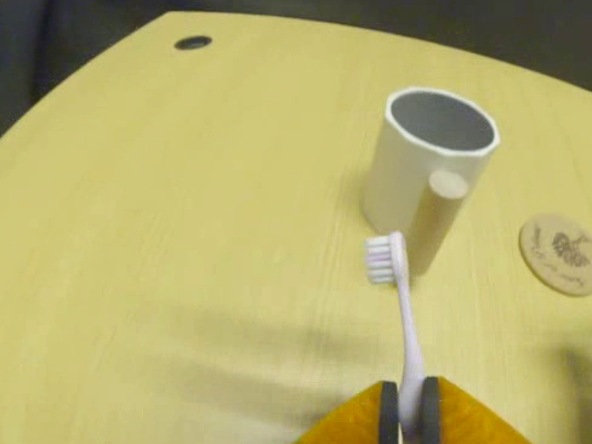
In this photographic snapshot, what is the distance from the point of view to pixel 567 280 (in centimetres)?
24.0

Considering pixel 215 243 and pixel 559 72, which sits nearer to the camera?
pixel 215 243

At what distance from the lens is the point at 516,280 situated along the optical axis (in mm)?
245

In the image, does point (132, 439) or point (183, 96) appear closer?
point (132, 439)

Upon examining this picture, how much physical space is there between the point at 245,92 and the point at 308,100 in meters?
0.067

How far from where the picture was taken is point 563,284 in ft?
0.779

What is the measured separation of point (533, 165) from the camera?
1.076 feet

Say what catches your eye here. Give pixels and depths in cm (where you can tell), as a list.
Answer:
- round cork coaster (563, 256): 25.4 cm
- white cup (426, 166)
- white toothbrush (411, 379): 12.6 cm
- wooden desktop (131, 267): 24.9 cm

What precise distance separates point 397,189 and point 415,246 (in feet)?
0.150

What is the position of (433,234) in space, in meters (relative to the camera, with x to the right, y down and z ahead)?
(0.077, 0.008, 0.208)

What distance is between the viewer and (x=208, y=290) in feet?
0.795

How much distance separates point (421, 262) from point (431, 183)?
0.068 metres

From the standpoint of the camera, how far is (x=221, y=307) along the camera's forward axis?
235mm

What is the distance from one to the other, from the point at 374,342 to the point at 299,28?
20.50 inches

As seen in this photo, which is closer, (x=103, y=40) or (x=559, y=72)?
(x=559, y=72)

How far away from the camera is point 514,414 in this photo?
0.596 feet

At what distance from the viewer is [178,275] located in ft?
0.813

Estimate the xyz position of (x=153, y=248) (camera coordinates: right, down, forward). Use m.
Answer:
(-0.101, 0.020, 0.259)
